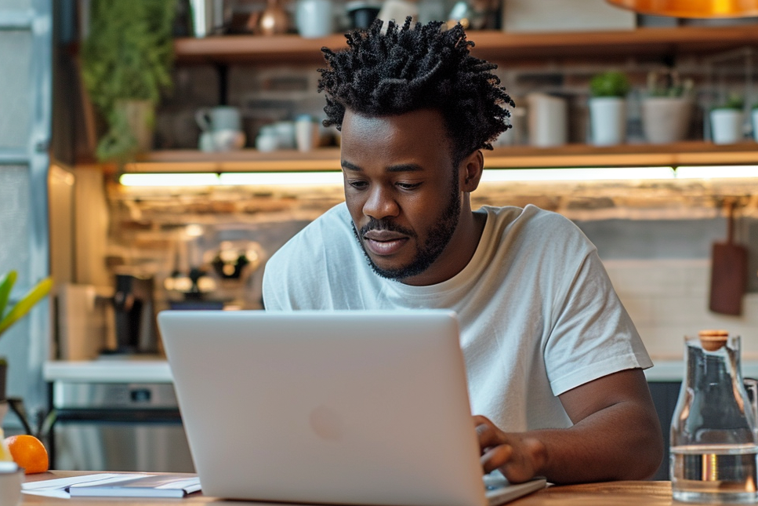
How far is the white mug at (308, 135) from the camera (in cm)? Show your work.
Edges: (306, 114), (306, 151)
True size ≈ 12.0 cm
Size in the image = 151 - 114 = 37 px
Focal length ≈ 1110 px
Distance = focal length × true size / size in the image = 1110 × 12.0 / 37 = 360.0 cm
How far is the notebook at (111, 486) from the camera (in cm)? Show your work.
Edges: (22, 484), (200, 484)
True size ≈ 22.0 cm
Size in the image = 200 - 22 = 178 px
Distance = focal length × true size / size in the image = 1110 × 22.0 / 178 = 137.2 cm
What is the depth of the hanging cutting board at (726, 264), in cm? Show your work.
Edges: (733, 199), (726, 314)
True size ≈ 38.1 cm
Size in the image = √((733 - 726)² + (314 - 199)²) = 115 px
Distance = focal length × true size / size in the image = 1110 × 38.1 / 115 = 367.7 cm
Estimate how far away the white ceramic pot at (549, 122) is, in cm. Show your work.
Edges: (545, 93), (545, 146)
True size ≈ 17.1 cm
Size in the image = 146 - 93 = 53 px
Distance = focal length × true size / size in the image = 1110 × 17.1 / 53 = 358.1 cm
